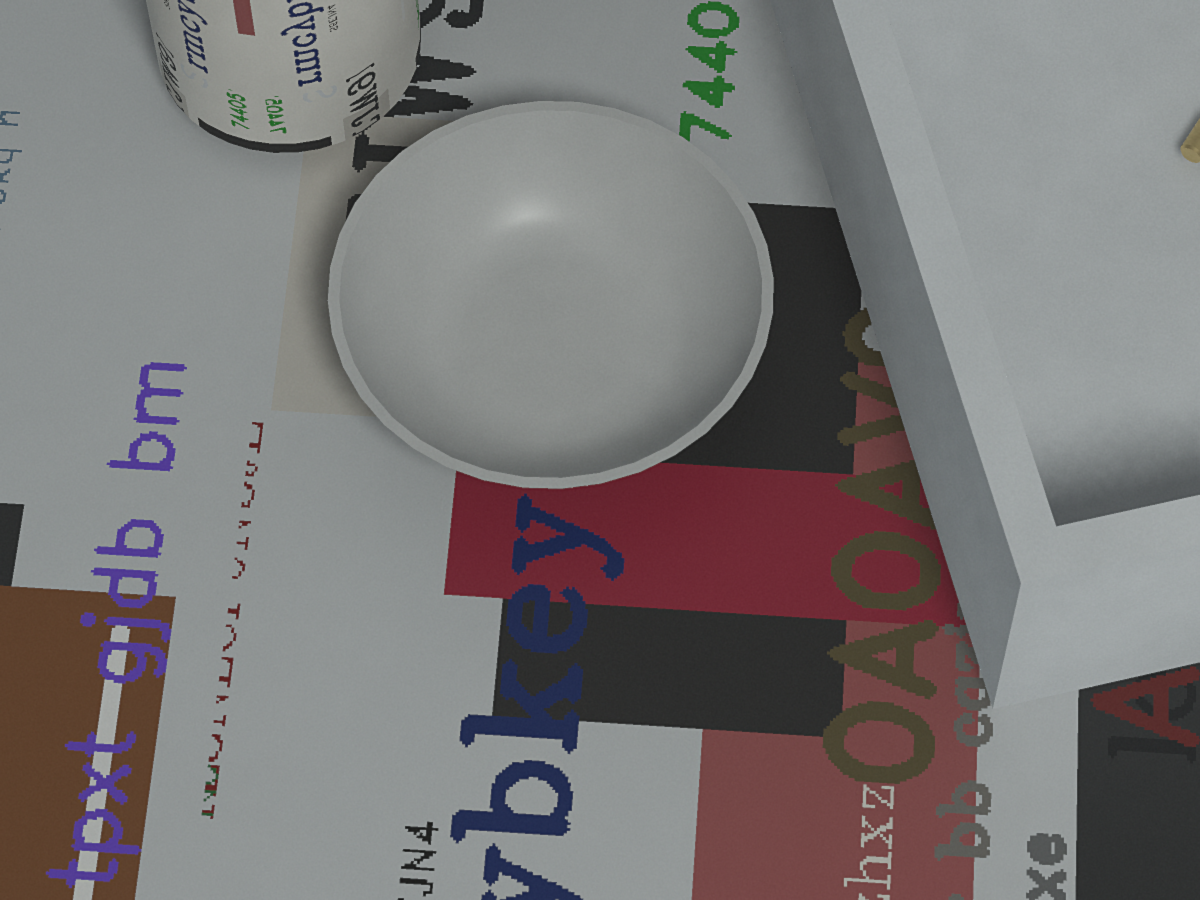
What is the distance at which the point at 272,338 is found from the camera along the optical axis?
1003mm

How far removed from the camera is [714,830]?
93.8 cm

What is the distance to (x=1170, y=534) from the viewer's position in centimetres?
89.2

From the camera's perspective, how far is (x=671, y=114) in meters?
1.035

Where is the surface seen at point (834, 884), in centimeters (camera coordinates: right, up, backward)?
(5.8, -10.8, -93.1)

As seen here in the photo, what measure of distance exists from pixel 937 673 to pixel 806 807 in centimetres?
5.0

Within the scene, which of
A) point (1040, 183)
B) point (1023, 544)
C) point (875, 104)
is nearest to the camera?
point (1023, 544)

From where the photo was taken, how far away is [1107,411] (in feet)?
3.244

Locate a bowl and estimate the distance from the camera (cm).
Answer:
(550,294), 100.5 cm

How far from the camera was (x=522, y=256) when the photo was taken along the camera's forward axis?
1010 millimetres

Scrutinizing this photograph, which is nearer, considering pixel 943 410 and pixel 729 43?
pixel 943 410

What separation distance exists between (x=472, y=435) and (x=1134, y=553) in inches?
7.35

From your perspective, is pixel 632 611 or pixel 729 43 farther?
pixel 729 43

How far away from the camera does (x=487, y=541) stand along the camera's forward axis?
97.5 centimetres

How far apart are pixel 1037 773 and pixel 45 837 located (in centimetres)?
25.0

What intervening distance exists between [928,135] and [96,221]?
229 mm

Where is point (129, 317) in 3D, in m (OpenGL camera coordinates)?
(-0.127, 0.036, -1.006)

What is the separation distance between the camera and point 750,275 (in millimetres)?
982
